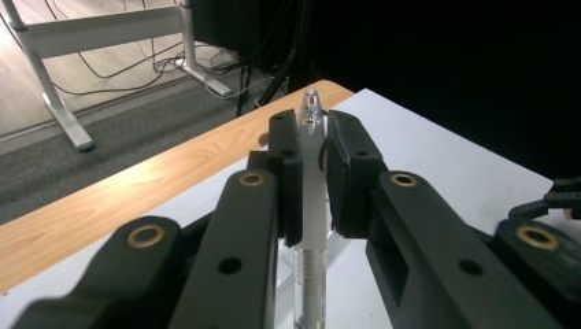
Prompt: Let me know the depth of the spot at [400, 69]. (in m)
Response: The depth is 1.213 metres.

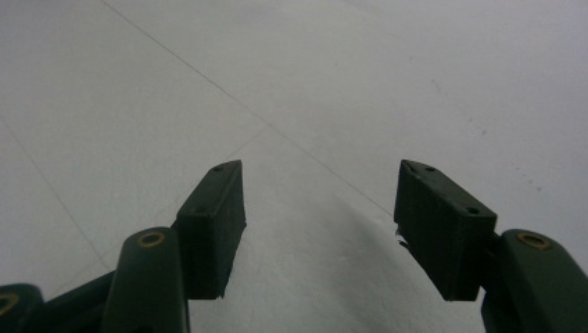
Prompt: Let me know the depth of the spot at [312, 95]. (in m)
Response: The depth is 0.167 metres.

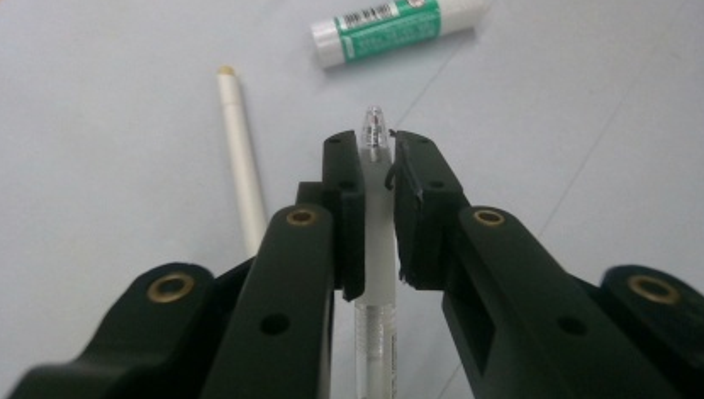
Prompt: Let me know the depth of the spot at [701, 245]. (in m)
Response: The depth is 0.174 metres.

